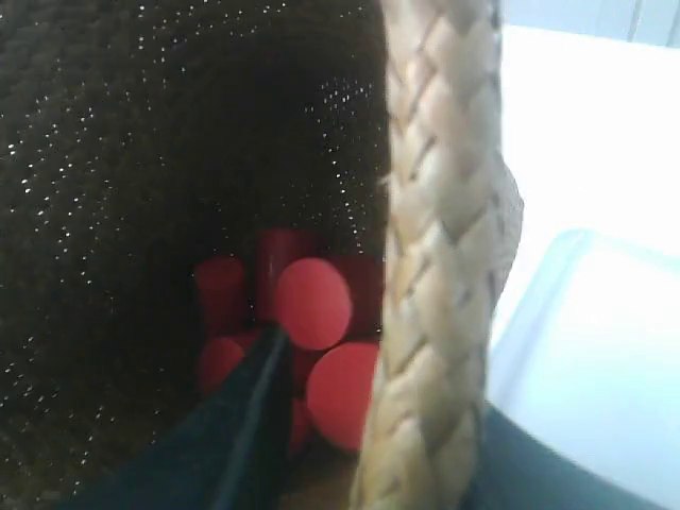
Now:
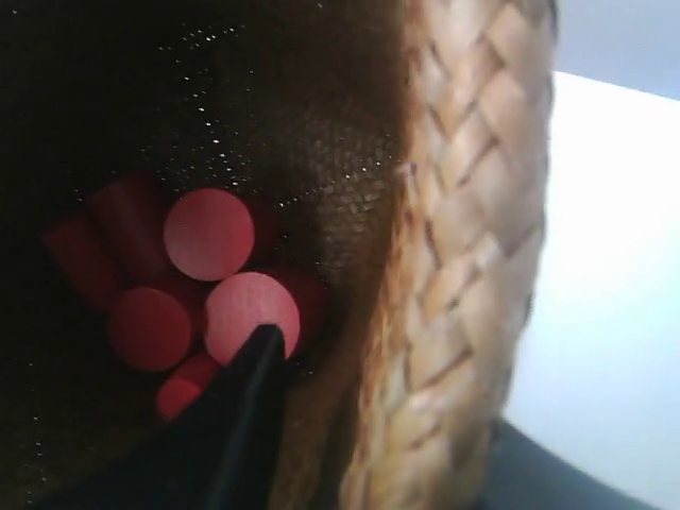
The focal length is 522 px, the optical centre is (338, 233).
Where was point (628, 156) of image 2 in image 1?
out of view
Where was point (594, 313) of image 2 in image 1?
out of view
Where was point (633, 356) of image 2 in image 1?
out of view
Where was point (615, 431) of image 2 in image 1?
out of view
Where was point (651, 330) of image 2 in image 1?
out of view
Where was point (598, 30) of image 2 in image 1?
out of view
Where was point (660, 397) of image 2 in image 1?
out of view
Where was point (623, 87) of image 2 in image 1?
out of view
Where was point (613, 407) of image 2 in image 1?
out of view
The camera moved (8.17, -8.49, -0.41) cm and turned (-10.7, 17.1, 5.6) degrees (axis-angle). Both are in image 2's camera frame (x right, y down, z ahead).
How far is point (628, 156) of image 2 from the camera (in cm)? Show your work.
Match in image 1: out of view, so can't triangulate
Estimated depth ≈ 50.4 cm
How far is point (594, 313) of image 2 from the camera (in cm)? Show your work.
Match in image 1: out of view, so can't triangulate
Estimated depth ≈ 43.1 cm
